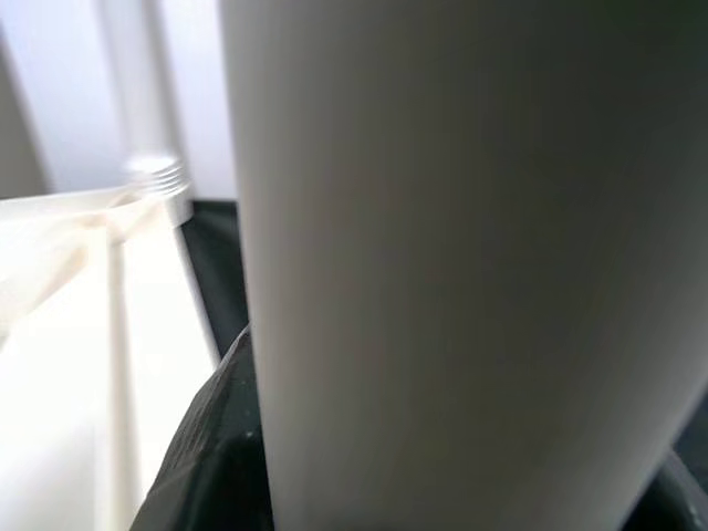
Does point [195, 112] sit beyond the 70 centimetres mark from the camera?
no
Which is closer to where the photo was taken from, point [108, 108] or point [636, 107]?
point [636, 107]
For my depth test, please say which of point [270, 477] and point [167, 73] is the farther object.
point [167, 73]
